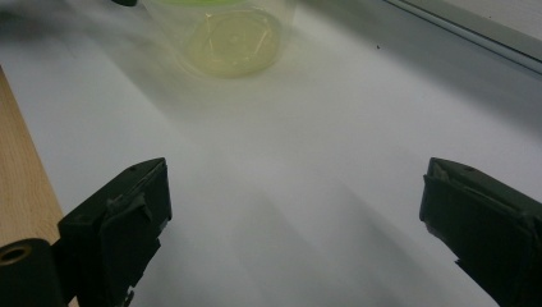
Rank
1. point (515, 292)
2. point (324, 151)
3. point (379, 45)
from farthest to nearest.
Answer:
point (379, 45), point (324, 151), point (515, 292)

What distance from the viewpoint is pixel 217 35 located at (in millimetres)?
196

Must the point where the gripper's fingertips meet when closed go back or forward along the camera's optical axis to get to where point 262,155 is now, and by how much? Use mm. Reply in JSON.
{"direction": "forward", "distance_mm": 32}

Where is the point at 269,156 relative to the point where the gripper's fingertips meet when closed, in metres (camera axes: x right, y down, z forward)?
(-0.010, -0.005, 0.032)

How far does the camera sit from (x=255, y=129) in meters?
0.153

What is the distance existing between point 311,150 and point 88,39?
0.187m

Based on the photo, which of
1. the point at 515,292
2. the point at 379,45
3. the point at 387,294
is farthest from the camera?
the point at 379,45

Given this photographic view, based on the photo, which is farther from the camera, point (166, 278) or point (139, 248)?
point (166, 278)

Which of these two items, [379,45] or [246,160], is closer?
[246,160]

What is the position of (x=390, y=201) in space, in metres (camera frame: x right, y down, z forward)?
(0.055, 0.022, 0.127)

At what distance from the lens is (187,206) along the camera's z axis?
133 mm

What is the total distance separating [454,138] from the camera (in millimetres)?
141

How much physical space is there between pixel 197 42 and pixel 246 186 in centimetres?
11.6

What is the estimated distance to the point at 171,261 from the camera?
121mm

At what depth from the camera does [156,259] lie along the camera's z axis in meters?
0.121

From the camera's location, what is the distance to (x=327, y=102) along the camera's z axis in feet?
0.522

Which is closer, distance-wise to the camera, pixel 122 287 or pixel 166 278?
pixel 122 287

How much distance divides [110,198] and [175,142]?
0.294ft

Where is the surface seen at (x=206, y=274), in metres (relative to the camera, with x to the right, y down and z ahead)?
(-0.027, 0.051, 0.117)

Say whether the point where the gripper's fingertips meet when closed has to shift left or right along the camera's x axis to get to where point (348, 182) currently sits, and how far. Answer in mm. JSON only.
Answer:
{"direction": "right", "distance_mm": 29}

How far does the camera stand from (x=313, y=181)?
0.135 m

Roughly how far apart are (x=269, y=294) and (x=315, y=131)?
83mm

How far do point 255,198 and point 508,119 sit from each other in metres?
0.138

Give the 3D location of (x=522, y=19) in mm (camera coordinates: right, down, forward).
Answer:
(142, -75, 157)

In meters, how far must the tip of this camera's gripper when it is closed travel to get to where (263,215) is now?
0.030

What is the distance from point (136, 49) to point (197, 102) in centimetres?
7.3

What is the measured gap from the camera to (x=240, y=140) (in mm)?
150
